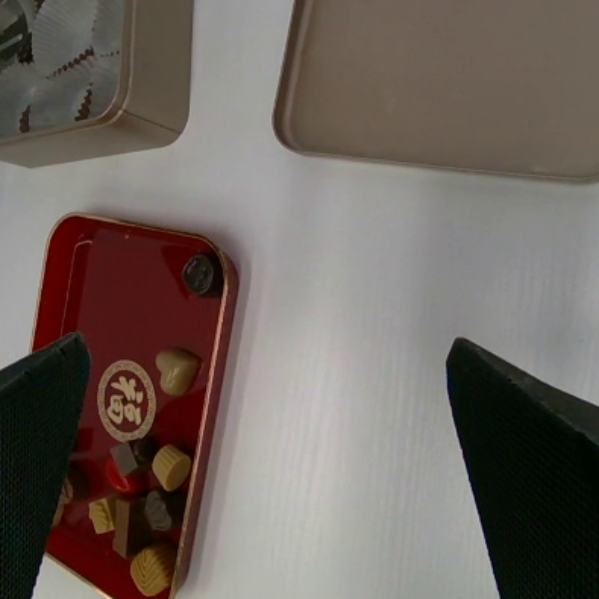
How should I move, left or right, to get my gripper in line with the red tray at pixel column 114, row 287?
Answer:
left
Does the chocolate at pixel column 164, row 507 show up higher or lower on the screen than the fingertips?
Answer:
lower
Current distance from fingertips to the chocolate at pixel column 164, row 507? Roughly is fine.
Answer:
0.25 m
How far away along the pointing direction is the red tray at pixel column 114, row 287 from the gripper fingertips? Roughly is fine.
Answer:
0.18 m
